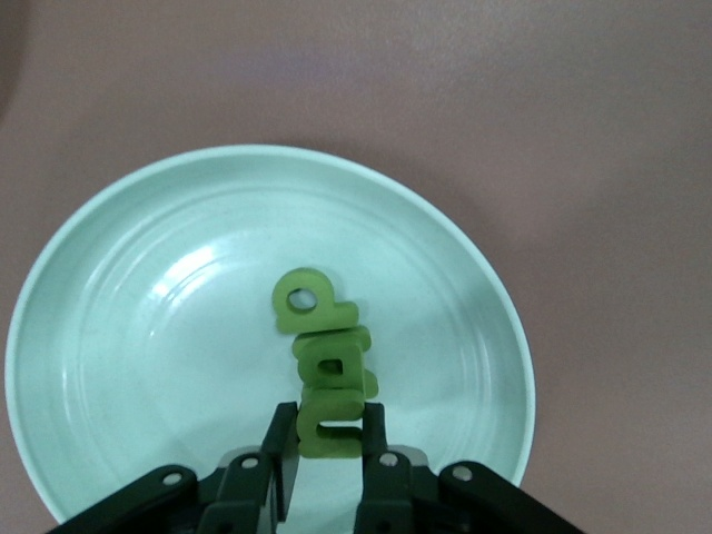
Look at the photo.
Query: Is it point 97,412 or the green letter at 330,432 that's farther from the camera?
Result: point 97,412
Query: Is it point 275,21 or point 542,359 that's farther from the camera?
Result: point 542,359
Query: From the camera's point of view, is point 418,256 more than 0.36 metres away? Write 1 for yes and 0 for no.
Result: 0
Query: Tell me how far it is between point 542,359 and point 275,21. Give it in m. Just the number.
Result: 0.170
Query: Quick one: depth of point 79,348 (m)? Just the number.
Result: 0.171
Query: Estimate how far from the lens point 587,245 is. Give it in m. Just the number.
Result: 0.170
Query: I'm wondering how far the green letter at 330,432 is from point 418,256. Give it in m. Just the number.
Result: 0.071
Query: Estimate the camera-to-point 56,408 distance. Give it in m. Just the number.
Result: 0.170
